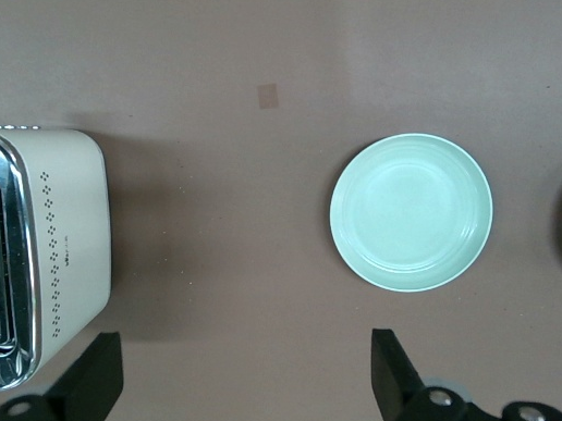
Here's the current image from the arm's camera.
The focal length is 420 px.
If only the right half of the picture were blacked out, would the plate near (411, 202) be mostly blacked out too?
(A) no
(B) yes
(B)
Which way, left or right, is the wrong direction to pan the camera to centre the toaster?
(A) right
(B) left
(A)
